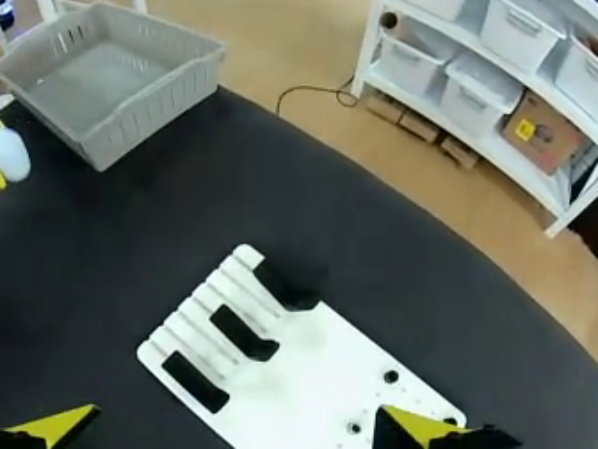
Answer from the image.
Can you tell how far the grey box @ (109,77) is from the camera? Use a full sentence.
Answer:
Seen from the camera, the grey box @ (109,77) lies at a depth of 0.531 metres.
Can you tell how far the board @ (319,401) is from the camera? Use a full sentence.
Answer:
Seen from the camera, the board @ (319,401) lies at a depth of 0.308 metres.
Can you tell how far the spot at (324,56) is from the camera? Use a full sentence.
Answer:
Seen from the camera, the spot at (324,56) lies at a depth of 1.947 metres.
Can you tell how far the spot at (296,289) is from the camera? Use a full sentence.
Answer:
Seen from the camera, the spot at (296,289) lies at a depth of 0.337 metres.
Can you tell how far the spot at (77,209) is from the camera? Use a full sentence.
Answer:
Seen from the camera, the spot at (77,209) lies at a depth of 0.390 metres.
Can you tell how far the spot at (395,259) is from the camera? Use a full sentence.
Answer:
Seen from the camera, the spot at (395,259) lies at a depth of 0.407 metres.
